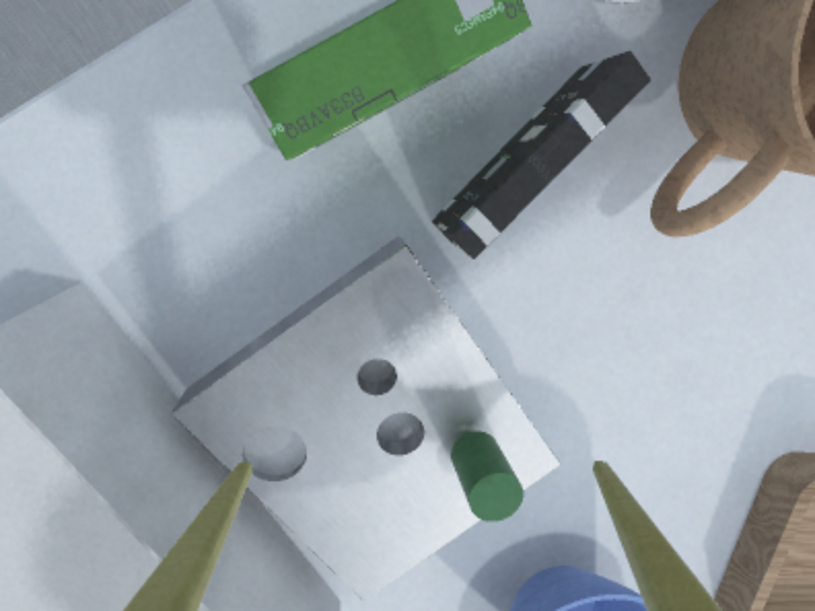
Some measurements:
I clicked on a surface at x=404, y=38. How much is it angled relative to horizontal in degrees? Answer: approximately 0°
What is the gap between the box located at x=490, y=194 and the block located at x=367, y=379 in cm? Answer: approximately 1.4 cm
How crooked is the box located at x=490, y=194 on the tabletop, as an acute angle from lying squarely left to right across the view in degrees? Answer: approximately 45°
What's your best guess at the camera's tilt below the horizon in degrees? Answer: approximately 73°
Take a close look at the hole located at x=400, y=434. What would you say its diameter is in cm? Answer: approximately 2.0 cm
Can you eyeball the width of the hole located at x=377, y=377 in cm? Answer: approximately 1.6 cm
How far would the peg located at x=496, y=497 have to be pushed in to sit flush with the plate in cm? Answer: approximately 3.3 cm
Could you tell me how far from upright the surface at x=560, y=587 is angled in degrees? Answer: approximately 27°
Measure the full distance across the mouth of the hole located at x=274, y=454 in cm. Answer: approximately 2.6 cm
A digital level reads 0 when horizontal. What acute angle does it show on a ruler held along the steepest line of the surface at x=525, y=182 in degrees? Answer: approximately 0°
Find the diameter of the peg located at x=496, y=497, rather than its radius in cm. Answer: approximately 2.2 cm
